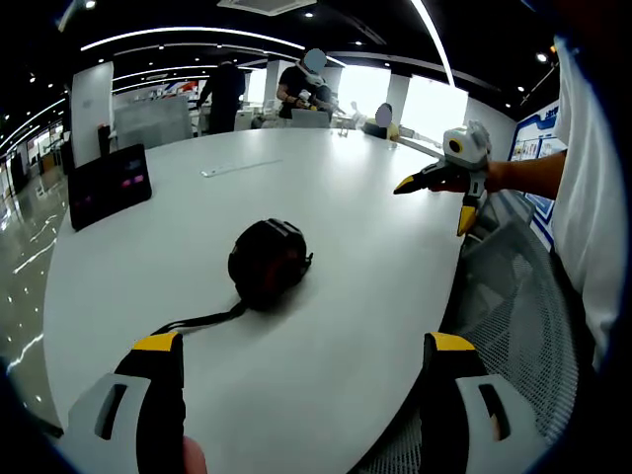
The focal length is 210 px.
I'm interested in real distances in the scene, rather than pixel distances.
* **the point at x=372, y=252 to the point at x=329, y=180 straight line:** 12 inches
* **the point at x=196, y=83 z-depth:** 165 inches
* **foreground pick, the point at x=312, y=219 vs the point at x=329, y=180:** The point at x=312, y=219
